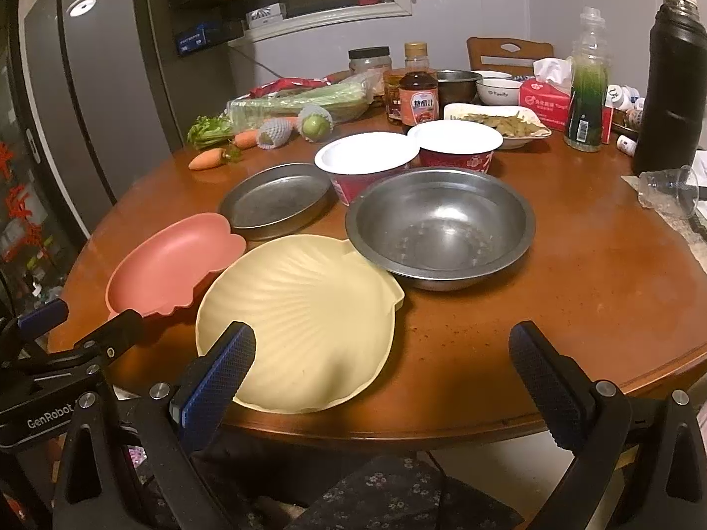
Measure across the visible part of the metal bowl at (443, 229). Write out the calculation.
Real size ≈ 14.0 cm
Opposite edges: (346, 229), (534, 229)
Size in pixels = 534 - 346 = 188 px
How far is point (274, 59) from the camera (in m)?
1.283
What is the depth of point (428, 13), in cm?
117.2
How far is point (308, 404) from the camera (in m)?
0.154
